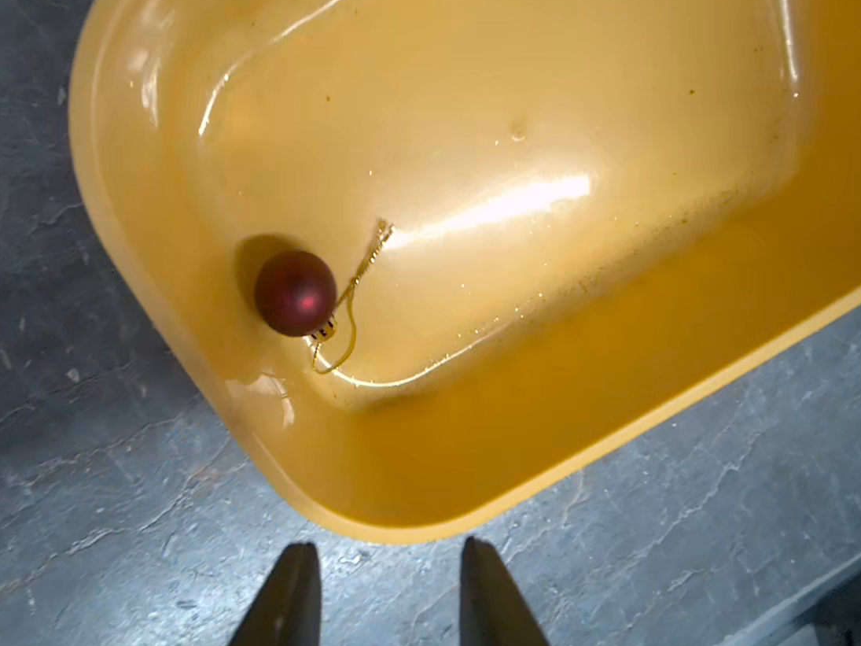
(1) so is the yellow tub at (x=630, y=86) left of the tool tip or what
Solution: Nope.
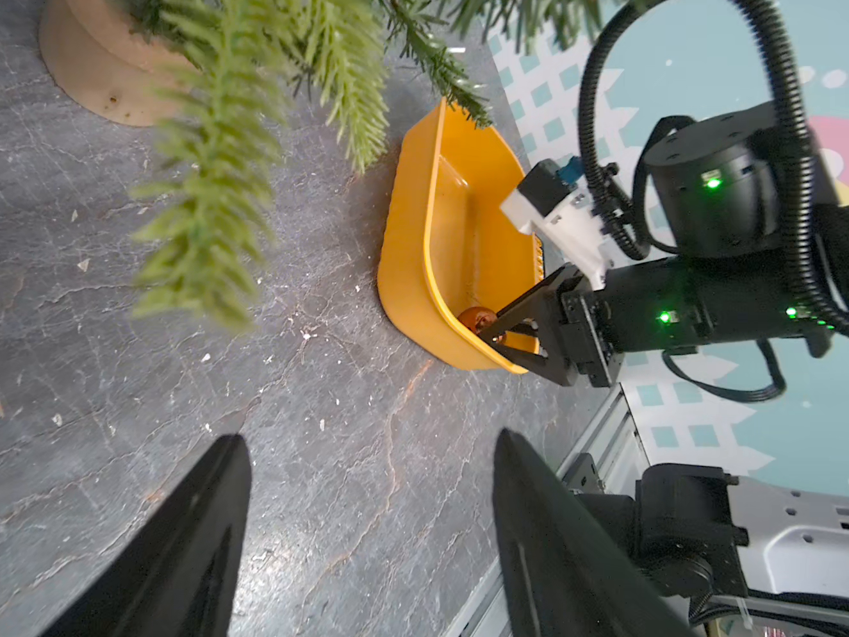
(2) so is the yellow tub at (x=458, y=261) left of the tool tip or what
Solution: Nope.
